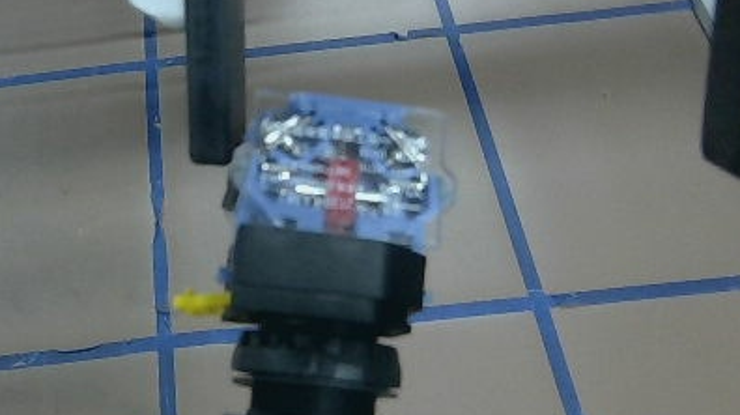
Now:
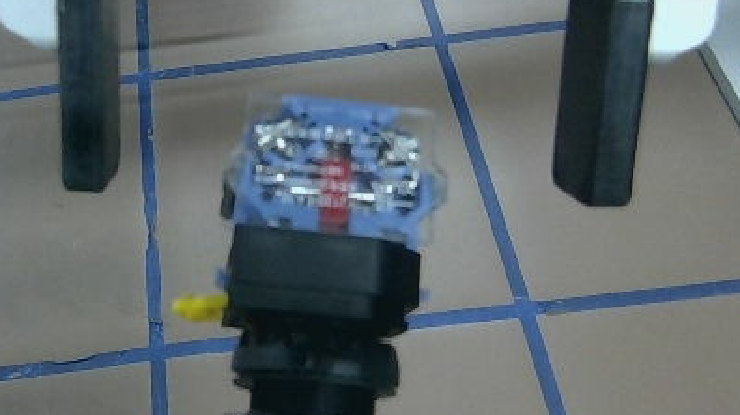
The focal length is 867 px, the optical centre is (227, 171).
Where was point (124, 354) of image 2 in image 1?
[130, 343]
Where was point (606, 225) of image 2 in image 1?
[623, 219]
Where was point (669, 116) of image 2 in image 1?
[683, 110]
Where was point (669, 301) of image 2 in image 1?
[684, 296]
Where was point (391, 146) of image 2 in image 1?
moved
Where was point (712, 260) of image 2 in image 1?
[728, 255]
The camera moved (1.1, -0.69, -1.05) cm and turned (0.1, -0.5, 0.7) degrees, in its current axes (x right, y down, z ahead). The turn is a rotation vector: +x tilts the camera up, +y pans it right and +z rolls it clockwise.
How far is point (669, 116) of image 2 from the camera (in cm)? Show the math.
Same point in image 1: (683, 110)
Lens distortion: small
With the camera's turn undone = (683, 110) rotated by (-0.1, 0.5, -0.7) degrees = (692, 106)
Parallax in x = 692 − 669 = 23 px
Pixels from centre = 692 − 227 = 465 px
Depth = (focal length × move right − pixels from centre × move ahead) / parallax = (867 × 1.1 − 465 × (-1.05)) / 23 = (953.7 − (-488.25)) / 23 = 1441.95 / 23 = 62.7 cm
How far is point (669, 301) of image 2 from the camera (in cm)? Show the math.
Same point in image 1: (684, 296)
Lens distortion: small
With the camera's turn undone = (684, 296) rotated by (-0.1, 0.5, -0.7) degrees = (695, 292)
Parallax in x = 695 − 669 = 26 px
Pixels from centre = 695 − 227 = 468 px
Depth = (focal length × move right − pixels from centre × move ahead) / parallax = (867 × 1.1 − 468 × (-1.05)) / 26 = (953.7 − (-491.4)) / 26 = 1445.1 / 26 = 55.6 cm
